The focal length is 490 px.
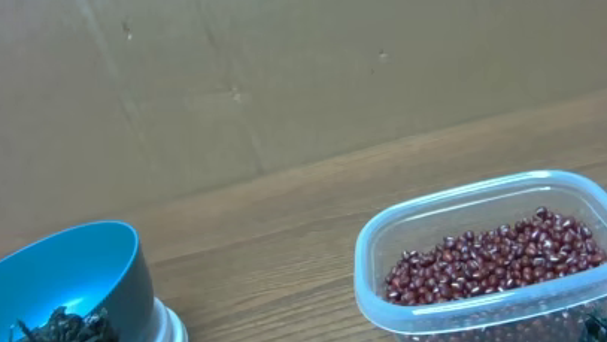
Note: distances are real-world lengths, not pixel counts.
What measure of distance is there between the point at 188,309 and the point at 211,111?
28.0 cm

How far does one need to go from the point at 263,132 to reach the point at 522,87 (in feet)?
1.10

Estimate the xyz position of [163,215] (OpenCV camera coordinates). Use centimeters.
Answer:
(-18.3, 5.9, 65.8)

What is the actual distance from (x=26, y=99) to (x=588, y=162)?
26.66 inches

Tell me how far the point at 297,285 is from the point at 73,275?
0.19 m

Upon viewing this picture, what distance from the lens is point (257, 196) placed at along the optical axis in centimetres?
61.2

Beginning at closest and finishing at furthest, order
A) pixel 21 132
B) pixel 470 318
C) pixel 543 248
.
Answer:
pixel 470 318
pixel 543 248
pixel 21 132

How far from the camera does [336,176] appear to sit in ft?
1.92

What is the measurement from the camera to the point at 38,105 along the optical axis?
665 mm

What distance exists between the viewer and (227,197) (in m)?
0.64

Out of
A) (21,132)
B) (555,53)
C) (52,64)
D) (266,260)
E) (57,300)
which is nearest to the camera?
(57,300)

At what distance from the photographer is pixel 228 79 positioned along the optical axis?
621 millimetres

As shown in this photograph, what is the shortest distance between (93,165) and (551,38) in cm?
62.1

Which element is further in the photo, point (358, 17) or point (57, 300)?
point (358, 17)

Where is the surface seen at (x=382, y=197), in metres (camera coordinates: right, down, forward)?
(0.084, 0.028, 0.506)

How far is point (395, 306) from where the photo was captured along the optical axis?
258 mm

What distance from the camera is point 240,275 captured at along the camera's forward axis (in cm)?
47.0

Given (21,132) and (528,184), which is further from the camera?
(21,132)

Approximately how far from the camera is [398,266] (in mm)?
337

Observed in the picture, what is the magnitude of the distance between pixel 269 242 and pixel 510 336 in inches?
11.53

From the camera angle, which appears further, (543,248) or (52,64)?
(52,64)

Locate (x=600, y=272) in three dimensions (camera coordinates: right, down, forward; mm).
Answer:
(148, 51, 229)

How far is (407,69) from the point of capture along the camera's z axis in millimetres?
588
